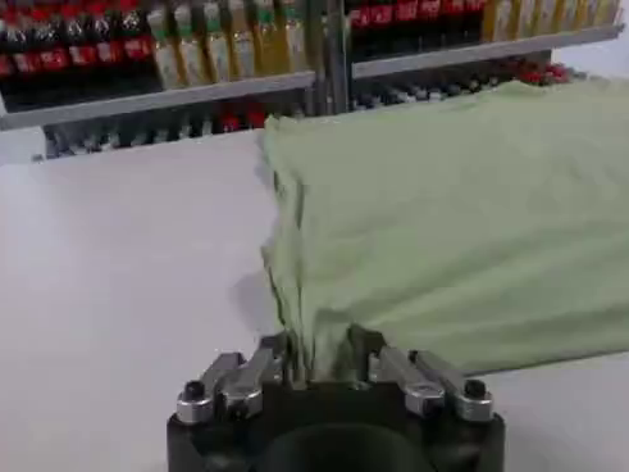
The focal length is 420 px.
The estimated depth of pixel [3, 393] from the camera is 20.5 cm.
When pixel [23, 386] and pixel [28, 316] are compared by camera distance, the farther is pixel [28, 316].
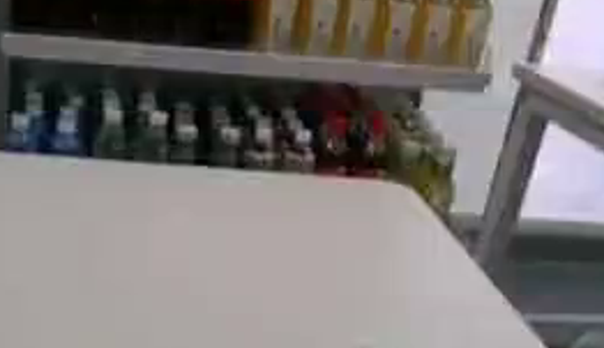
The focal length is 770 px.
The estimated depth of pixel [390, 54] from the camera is 141.9 cm.
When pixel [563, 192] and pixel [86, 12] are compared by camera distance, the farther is pixel [563, 192].
